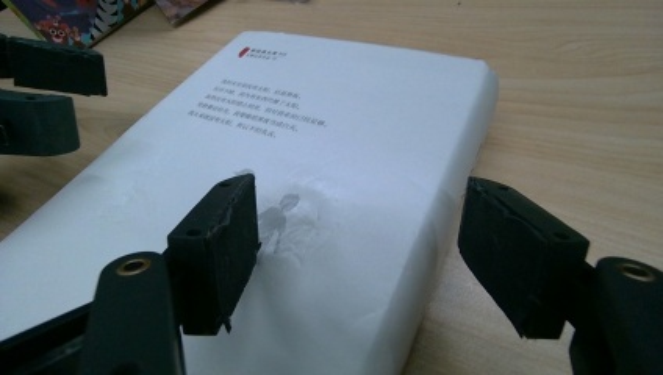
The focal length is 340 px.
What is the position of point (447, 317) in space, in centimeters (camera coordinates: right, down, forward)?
(4.4, 4.9, 12.7)

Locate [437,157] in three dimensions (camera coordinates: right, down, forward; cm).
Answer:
(4.0, -1.2, 12.6)

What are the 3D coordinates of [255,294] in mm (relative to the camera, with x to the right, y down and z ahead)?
(-23, 33, 104)

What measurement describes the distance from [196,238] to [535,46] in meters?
0.24

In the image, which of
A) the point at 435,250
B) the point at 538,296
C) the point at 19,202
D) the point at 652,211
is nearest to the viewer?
the point at 538,296

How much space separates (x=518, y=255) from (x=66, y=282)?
140 mm

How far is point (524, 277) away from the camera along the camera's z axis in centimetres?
7.2

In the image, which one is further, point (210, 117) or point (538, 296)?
point (210, 117)

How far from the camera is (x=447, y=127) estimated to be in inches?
5.27

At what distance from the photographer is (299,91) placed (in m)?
0.16

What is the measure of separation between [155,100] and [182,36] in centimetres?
9.6

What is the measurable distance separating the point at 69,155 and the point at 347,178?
205 millimetres

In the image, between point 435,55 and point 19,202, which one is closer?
point 435,55

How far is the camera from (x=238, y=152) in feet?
0.47

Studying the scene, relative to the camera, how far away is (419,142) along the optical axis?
131 millimetres

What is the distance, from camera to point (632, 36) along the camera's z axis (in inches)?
8.26

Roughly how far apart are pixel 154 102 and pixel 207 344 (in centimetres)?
21.1

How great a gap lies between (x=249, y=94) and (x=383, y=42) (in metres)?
0.13

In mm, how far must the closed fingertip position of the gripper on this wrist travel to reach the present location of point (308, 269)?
24

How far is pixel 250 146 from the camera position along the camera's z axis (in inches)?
5.63

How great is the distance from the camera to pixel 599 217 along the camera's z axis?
0.462 ft

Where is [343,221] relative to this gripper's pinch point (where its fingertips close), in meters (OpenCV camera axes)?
(-0.005, 0.003, 0.002)

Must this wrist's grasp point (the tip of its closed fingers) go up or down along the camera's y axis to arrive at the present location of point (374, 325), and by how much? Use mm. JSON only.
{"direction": "down", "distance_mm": 30}

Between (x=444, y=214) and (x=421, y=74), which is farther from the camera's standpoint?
(x=421, y=74)

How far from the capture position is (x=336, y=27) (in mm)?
275

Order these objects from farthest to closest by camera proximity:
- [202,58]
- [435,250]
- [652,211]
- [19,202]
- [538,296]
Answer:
[202,58] > [19,202] > [652,211] > [435,250] > [538,296]

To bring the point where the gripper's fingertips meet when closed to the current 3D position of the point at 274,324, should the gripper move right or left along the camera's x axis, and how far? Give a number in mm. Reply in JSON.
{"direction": "left", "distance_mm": 25}
